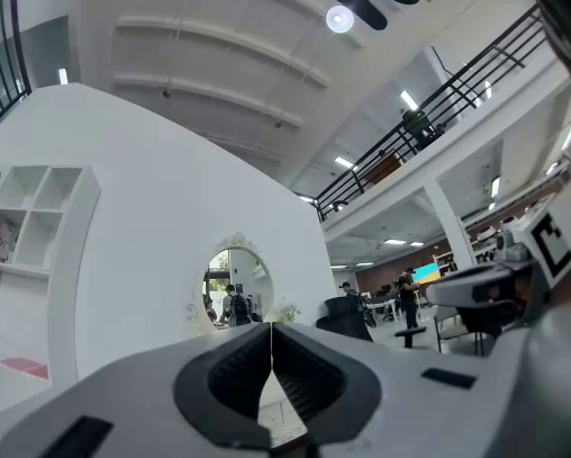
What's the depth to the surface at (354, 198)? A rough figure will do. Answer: 4.0 m
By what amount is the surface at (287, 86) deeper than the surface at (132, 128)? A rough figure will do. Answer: 3.0 m
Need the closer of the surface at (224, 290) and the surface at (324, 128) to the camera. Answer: the surface at (224, 290)
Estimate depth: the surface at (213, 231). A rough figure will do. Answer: 1.1 m
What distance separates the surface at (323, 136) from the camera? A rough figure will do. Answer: 4.8 m
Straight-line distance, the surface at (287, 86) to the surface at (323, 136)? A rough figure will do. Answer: 1.8 m
